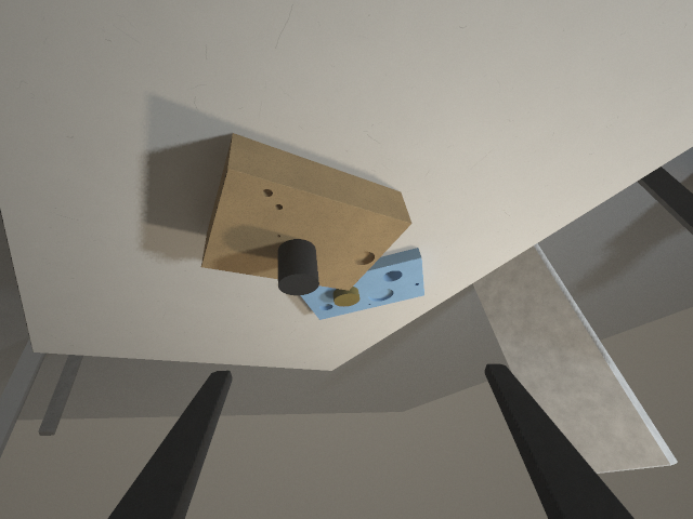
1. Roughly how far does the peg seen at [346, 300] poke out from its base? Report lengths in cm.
1.6 centimeters
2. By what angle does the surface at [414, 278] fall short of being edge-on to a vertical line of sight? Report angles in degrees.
89 deg
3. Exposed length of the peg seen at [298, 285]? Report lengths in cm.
5.1 centimeters
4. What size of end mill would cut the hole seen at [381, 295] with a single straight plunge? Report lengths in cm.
4.8 centimeters
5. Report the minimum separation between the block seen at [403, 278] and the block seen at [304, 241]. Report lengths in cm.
1.4 centimeters
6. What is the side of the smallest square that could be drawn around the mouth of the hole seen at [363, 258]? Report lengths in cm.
3.1 centimeters
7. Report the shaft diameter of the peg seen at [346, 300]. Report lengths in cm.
4.7 centimeters
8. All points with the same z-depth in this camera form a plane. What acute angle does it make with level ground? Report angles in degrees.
54 deg
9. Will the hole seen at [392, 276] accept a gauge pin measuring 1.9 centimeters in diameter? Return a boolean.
True
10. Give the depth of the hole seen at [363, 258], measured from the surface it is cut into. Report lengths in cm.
0.8 centimeters
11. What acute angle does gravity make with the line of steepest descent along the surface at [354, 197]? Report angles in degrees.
0 deg
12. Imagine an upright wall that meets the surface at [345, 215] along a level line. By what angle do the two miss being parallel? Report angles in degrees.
90 deg
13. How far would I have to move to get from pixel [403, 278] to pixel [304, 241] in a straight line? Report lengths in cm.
23.9 centimeters
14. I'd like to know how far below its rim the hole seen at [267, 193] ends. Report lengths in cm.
0.7 centimeters
